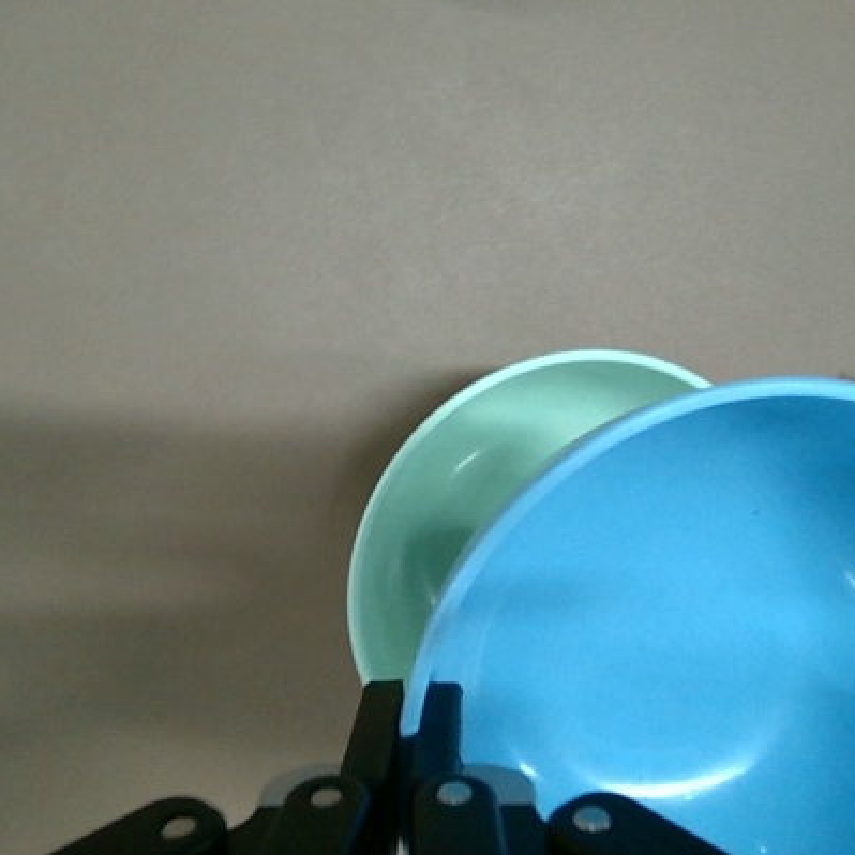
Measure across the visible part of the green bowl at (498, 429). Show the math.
True size ≈ 10.3 cm
Opposite edges: (350, 612), (620, 352)
Size in pixels = √((620 − 350)² + (612 − 352)²) = 375 px
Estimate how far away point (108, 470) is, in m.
0.256
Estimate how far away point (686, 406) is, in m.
0.140
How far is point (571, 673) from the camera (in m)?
0.177
